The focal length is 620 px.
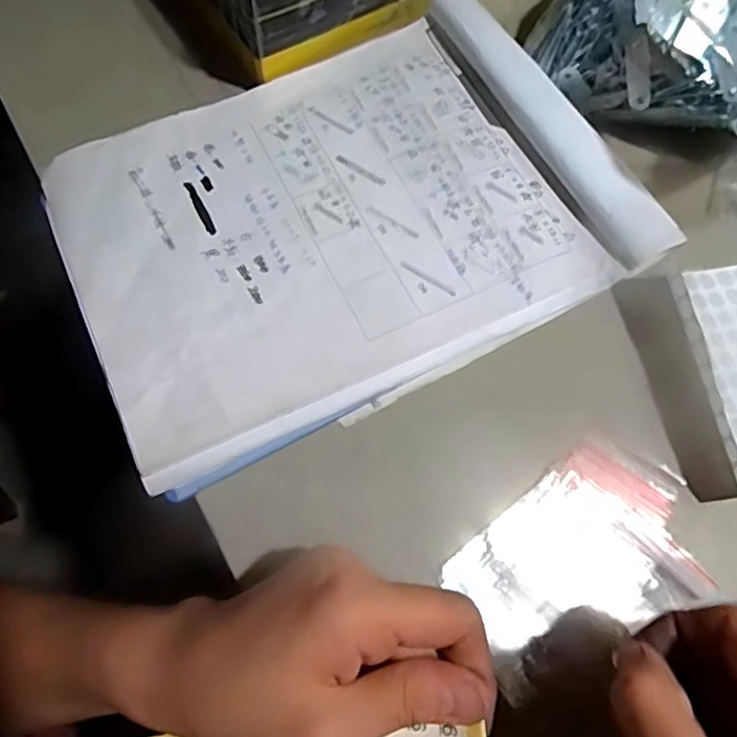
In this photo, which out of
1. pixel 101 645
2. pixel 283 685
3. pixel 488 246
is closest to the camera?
pixel 283 685

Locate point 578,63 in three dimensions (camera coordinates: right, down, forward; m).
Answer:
(0.129, -0.189, 0.381)

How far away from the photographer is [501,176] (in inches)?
14.63

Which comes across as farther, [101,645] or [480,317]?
[480,317]

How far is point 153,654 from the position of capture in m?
0.256

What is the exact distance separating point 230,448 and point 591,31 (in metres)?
0.325

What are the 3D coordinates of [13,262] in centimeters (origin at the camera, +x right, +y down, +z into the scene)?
(-39.5, -11.7, 65.5)

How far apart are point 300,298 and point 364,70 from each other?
0.168m

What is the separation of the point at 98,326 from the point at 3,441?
93.6 cm

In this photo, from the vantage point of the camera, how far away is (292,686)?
0.723ft

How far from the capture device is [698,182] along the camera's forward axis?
1.302 ft

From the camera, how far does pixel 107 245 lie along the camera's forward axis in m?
0.345

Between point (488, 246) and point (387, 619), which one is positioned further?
point (488, 246)

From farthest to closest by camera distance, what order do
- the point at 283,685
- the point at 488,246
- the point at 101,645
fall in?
the point at 488,246 > the point at 101,645 > the point at 283,685

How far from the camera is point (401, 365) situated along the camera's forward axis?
33.0 cm

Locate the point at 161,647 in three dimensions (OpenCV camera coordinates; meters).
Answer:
(-0.086, 0.115, 0.257)

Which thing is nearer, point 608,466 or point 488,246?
point 608,466

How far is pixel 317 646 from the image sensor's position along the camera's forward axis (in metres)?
0.223

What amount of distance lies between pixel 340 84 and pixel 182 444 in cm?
25.1

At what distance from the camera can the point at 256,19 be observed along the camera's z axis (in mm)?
350

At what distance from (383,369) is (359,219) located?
0.314 feet

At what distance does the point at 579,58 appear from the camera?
0.380 meters

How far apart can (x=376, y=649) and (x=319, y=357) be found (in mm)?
151
